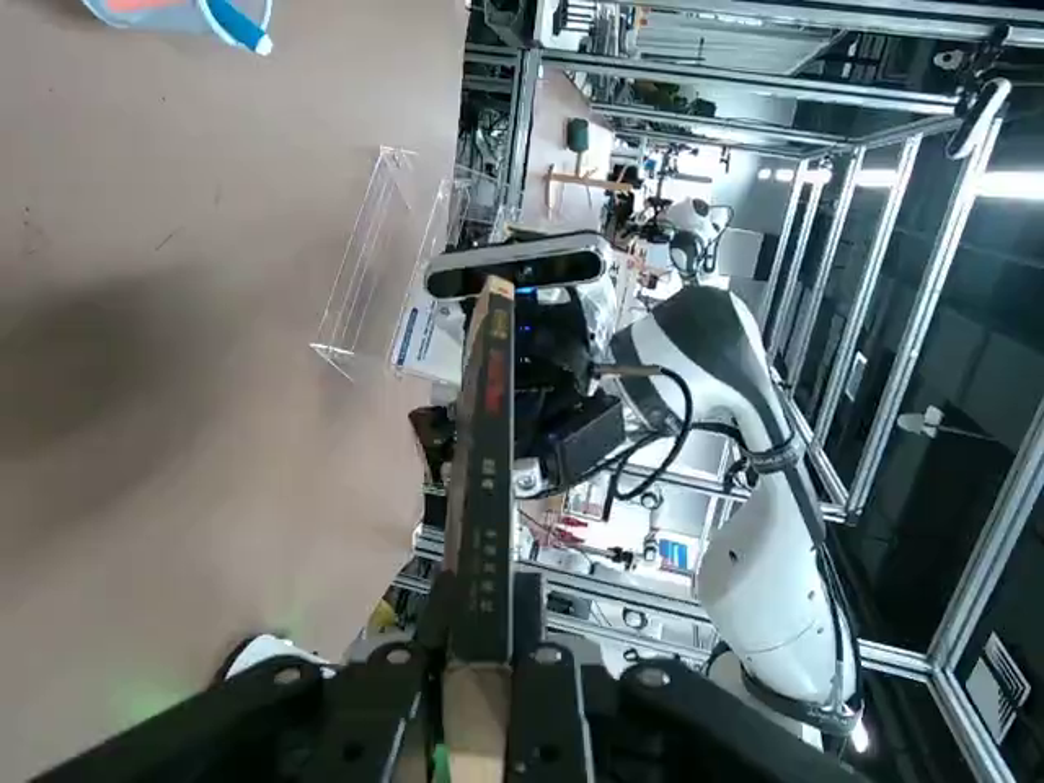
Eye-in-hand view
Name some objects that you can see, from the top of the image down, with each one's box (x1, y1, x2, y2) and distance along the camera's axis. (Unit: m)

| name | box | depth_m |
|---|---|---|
| clear acrylic box | [312, 147, 509, 383] | 1.024 |
| clear plastic container | [312, 147, 445, 378] | 1.006 |

